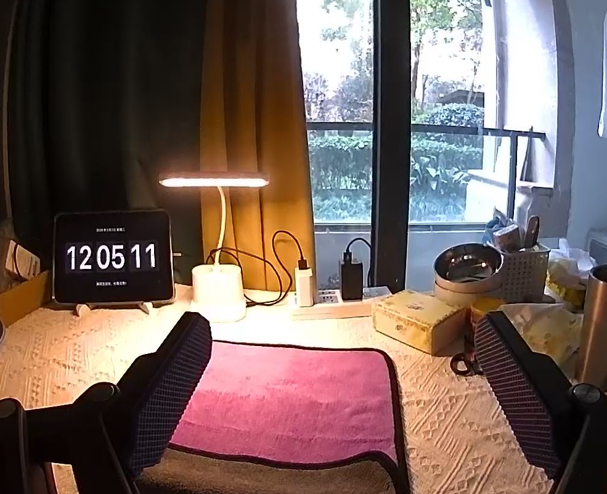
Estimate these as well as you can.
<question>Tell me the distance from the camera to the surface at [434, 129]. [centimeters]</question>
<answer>210.3 centimetres.</answer>
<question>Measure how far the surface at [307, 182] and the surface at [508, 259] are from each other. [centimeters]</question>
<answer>37.3 centimetres.</answer>
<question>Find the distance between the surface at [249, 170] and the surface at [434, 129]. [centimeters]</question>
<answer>177.6 centimetres.</answer>
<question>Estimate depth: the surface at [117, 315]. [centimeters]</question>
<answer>62.9 centimetres.</answer>
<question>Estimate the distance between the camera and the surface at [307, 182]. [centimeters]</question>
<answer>65.5 centimetres.</answer>
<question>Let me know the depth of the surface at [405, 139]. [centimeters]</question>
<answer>73.8 centimetres.</answer>
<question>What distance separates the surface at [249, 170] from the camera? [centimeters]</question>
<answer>66.5 centimetres.</answer>
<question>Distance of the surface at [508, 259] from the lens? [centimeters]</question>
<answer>57.3 centimetres.</answer>
